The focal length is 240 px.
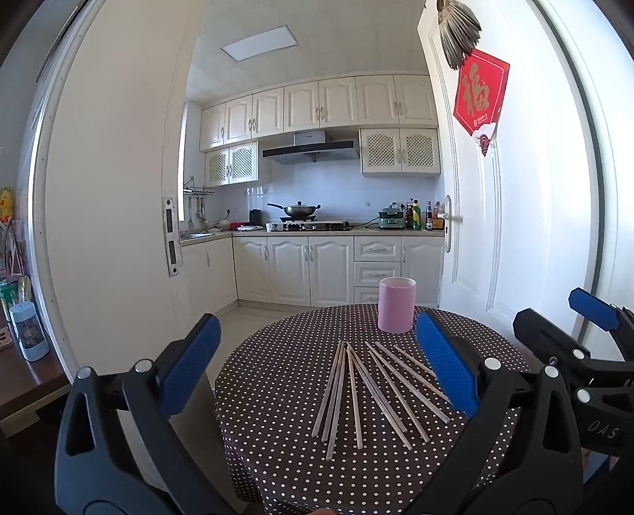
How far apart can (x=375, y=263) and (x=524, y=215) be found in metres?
1.66

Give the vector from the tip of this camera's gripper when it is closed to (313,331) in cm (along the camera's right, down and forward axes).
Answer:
(-1.4, 16.9, 42.4)

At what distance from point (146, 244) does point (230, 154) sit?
2628mm

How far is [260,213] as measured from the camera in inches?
110.75

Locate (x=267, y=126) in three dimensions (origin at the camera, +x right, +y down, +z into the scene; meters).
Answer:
(-0.544, -1.237, 2.324)

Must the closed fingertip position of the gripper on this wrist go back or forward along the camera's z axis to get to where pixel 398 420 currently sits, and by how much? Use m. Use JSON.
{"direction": "forward", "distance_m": 0.128}

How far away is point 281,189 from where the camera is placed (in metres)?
2.75

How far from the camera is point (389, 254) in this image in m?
2.09

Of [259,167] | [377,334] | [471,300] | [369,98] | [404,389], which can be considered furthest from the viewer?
[259,167]

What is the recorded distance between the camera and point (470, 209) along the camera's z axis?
2.703 feet

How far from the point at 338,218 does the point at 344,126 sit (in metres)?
0.97

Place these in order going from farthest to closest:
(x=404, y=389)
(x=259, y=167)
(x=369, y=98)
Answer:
(x=259, y=167)
(x=369, y=98)
(x=404, y=389)

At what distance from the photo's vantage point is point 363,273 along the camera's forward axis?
2176mm

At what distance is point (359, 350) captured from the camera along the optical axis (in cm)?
46.2

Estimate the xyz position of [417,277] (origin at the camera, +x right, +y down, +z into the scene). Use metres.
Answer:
(0.874, 0.295, 2.065)

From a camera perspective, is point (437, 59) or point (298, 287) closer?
point (437, 59)

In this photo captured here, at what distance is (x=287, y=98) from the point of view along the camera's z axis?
223.1cm

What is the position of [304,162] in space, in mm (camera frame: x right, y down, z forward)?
(-166, -905, 2590)

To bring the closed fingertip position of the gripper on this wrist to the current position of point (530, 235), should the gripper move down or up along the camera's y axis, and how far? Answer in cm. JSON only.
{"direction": "up", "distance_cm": 5.9}

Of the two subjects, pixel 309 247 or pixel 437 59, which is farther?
pixel 309 247

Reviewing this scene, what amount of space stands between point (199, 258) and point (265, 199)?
3.872 ft

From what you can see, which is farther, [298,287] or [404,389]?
[298,287]

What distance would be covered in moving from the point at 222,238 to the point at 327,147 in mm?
1315

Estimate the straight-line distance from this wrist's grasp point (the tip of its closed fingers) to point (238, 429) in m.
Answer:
0.26

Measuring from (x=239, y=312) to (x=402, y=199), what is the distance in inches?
79.29

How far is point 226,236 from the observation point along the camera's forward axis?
7.576 ft

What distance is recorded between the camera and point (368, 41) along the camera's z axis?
1.41m
